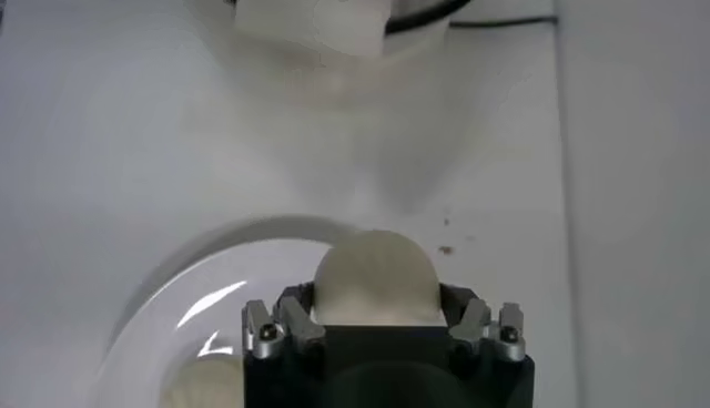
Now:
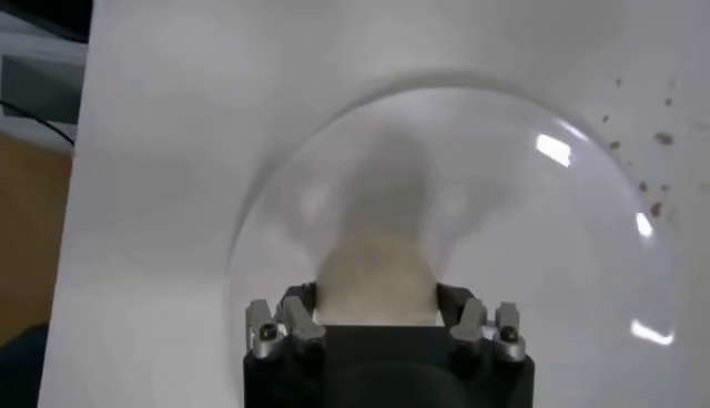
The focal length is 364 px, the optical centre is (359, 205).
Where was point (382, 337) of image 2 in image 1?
on the gripper
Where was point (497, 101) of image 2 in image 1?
[305, 243]
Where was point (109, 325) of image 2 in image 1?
out of view
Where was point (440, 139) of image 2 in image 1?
[267, 273]
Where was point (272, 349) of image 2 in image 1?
on the gripper
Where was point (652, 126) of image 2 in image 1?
[436, 241]
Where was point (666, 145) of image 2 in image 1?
[447, 254]
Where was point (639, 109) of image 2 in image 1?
[425, 229]
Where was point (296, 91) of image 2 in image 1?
[152, 244]
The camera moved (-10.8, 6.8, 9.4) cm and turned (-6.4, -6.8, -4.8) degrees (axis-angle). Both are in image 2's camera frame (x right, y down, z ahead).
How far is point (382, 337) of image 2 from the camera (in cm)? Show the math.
In image 1: it moves with the camera, so can't triangulate
Depth ≈ 15.7 cm
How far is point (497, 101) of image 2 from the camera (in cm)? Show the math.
In image 1: (305, 243)
Lens distortion: small
Corrected for the turn = (305, 243) rotated by (6.4, 6.8, 4.8) degrees = (347, 199)
Disparity in x = 347 - 497 = -150 px
Pixels from centre = 347 - 359 = -12 px
Depth = (focal length * move right - pixels from centre * move ahead) / disparity = (364 * (-10.8) - (-12) * 9.4) / (-150) = (-3931.2 - (-112.8)) / (-150) = -3818.4 / (-150) = 25.5 cm
